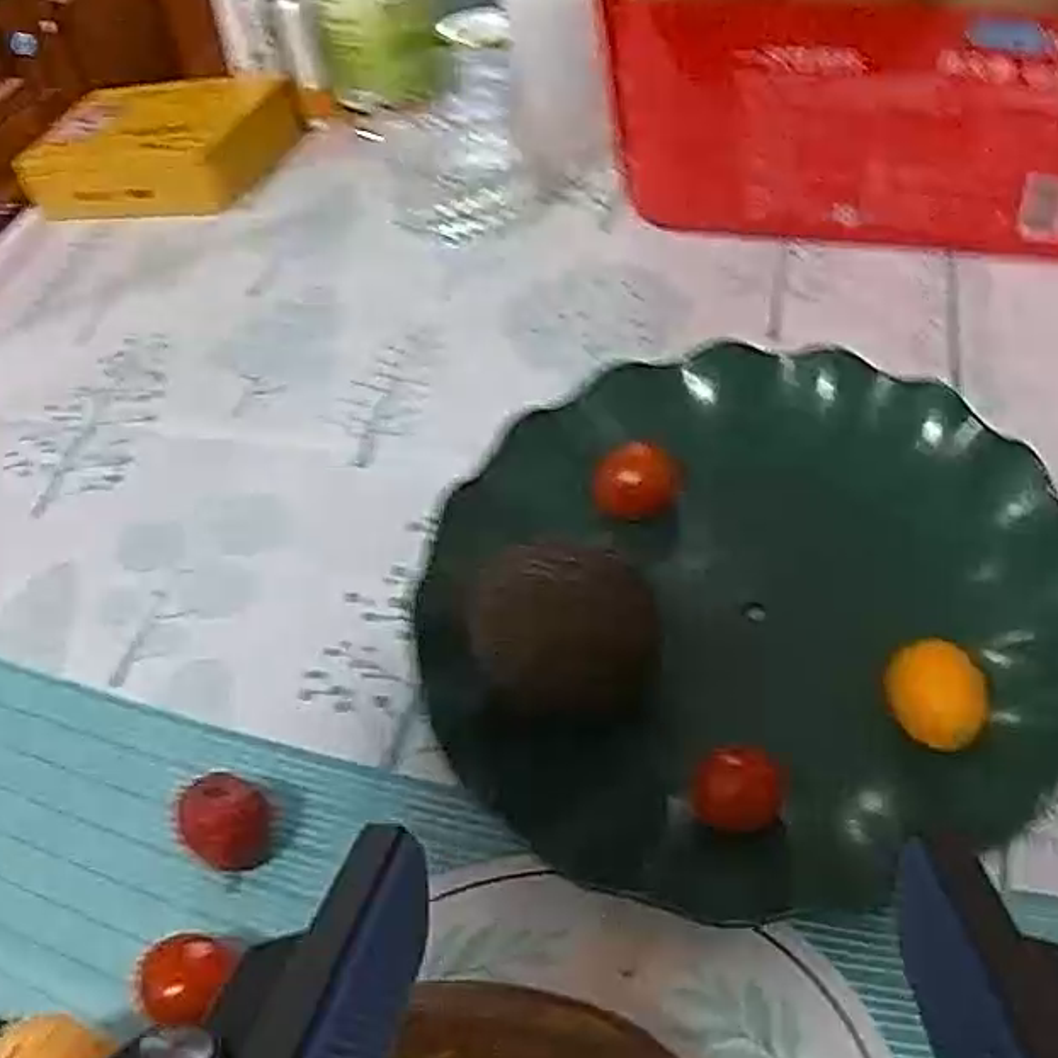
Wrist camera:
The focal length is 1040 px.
<question>Moving the dark avocado horizontally to reach the dark green scalloped plate near column 825, row 424: right or left?</question>
<answer>right</answer>
<question>The dark avocado stays put; if you carried the small yellow fruit near column 934, row 691 there, would you move it right or left across the image?</question>
<answer>left</answer>
<question>Does the small yellow fruit near column 934, row 691 measure wider than 2.1 cm? Reply YES or NO.</question>
<answer>YES</answer>
<question>Tell me whether the small yellow fruit near column 934, row 691 needs to go down or up in the image to reach the dark green scalloped plate near column 825, row 424.</question>
<answer>up</answer>
